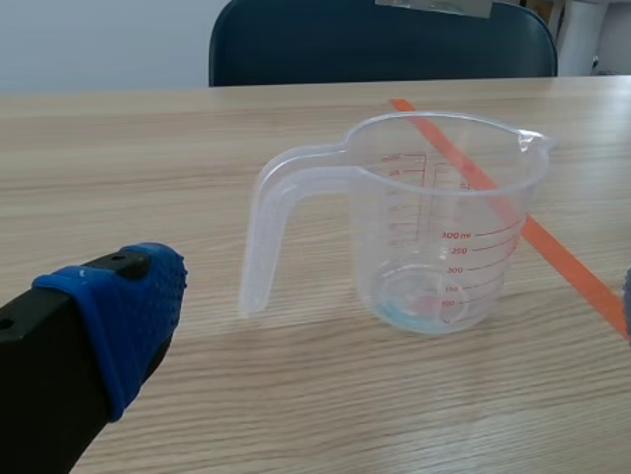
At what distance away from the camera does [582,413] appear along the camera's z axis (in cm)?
21.8

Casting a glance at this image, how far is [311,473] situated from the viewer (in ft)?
0.642

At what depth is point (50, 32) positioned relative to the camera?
0.876 metres

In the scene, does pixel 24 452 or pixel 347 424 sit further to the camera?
pixel 347 424

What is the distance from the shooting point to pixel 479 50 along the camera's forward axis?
668 mm

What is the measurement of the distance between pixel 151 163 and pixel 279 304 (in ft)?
0.675

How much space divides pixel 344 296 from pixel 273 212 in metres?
0.072

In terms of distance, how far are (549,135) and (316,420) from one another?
1.267 feet

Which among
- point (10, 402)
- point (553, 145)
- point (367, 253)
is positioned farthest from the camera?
point (553, 145)

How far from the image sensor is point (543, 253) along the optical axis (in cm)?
32.6

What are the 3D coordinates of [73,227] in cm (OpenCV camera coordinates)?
(-14.8, -0.5, 34.7)

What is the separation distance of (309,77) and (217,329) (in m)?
0.462

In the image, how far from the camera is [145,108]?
0.541 metres

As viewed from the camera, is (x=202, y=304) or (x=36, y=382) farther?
(x=202, y=304)

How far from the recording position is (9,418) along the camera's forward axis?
7.0 centimetres

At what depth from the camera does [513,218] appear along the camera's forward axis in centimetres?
21.9

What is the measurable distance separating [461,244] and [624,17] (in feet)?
6.549

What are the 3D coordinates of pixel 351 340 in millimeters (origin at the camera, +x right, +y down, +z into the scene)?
(17, 50, 259)

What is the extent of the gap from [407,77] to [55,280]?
0.641m

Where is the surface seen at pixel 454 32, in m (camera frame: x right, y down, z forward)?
(0.168, -0.244, 0.664)

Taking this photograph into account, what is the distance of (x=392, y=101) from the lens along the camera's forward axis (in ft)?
1.875

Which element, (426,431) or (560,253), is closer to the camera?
(426,431)

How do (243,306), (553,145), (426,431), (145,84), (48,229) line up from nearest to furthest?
(426,431), (243,306), (48,229), (553,145), (145,84)
